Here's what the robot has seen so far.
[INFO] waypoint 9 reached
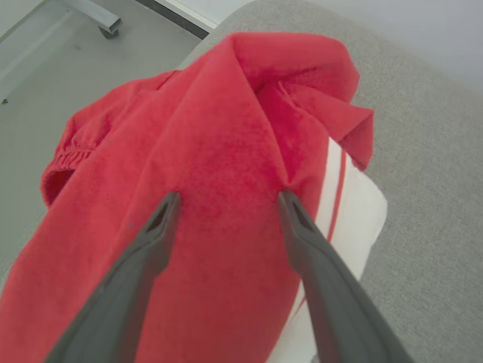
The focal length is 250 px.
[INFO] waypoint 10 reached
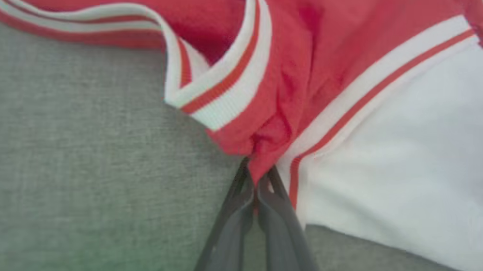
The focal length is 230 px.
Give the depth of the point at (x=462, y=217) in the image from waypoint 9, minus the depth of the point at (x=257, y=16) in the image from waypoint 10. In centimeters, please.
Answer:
10.4 centimeters
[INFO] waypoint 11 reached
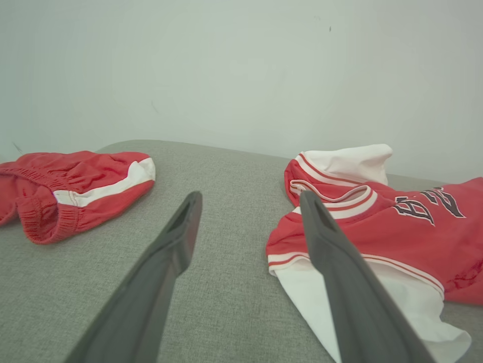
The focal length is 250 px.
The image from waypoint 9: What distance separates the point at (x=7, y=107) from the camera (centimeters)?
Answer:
roughly 63.6 centimeters
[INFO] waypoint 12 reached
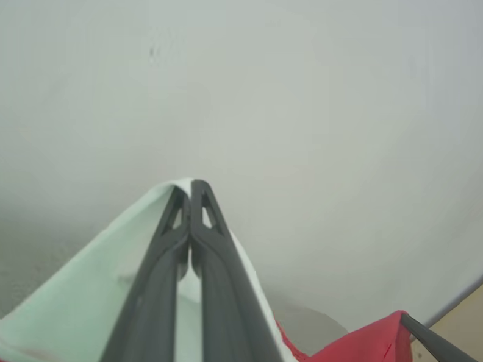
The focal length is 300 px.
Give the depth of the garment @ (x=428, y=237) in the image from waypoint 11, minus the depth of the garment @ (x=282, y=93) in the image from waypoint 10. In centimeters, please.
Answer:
15.6 centimeters
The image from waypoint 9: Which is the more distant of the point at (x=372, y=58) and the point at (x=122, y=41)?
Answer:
the point at (x=122, y=41)
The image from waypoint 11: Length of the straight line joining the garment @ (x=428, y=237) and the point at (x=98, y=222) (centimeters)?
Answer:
roughly 36.3 centimeters
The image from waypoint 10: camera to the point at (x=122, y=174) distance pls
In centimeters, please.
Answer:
roughly 9.0 centimeters
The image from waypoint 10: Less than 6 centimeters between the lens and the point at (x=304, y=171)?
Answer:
no
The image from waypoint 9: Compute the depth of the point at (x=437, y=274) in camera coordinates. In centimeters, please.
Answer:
roughly 18.3 centimeters
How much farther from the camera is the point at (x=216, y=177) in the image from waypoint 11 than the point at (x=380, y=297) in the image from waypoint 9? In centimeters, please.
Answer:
20.2 centimeters
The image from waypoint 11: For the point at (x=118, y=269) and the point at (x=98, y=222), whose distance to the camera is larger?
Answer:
the point at (x=98, y=222)
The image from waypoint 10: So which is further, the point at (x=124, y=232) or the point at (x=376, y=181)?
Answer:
the point at (x=376, y=181)
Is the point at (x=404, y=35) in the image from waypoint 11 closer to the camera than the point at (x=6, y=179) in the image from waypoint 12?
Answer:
no
